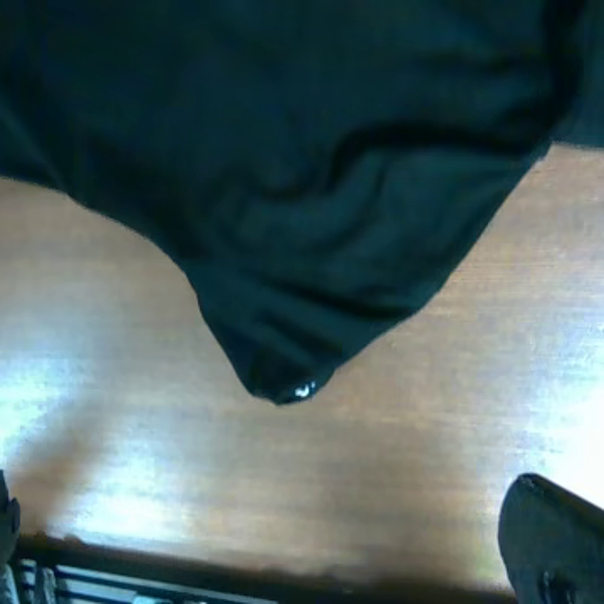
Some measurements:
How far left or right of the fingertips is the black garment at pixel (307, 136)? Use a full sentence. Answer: Seen from the wrist camera, the black garment at pixel (307, 136) is offset from the fingertips by 3.0 cm right.
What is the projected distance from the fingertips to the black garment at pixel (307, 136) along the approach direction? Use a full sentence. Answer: Along the tool axis, the black garment at pixel (307, 136) sits beyond the tool tip by 27.7 cm.
